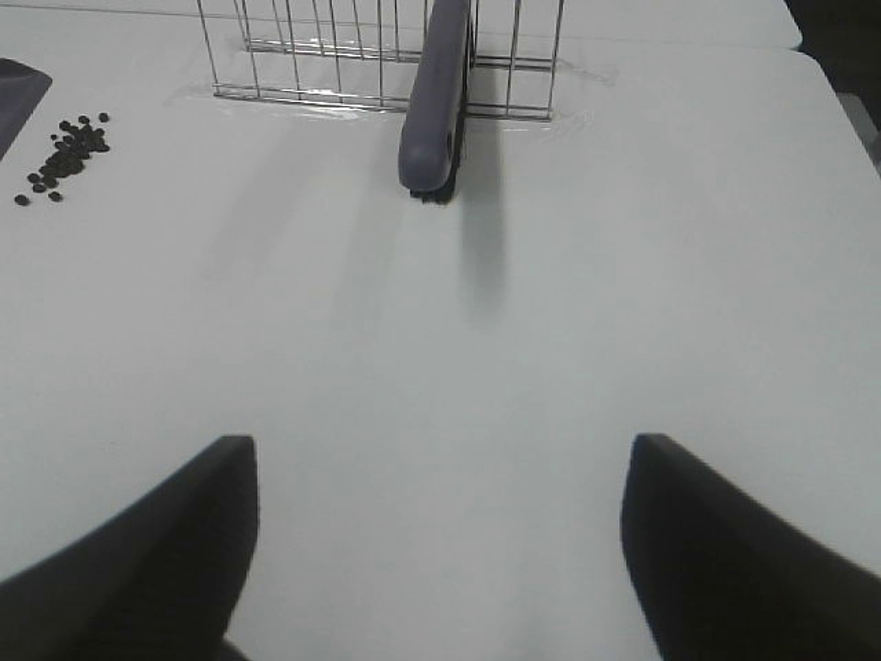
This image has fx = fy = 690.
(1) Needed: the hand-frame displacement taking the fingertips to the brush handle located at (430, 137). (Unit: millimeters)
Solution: left: 0 mm, up: 26 mm, forward: 271 mm
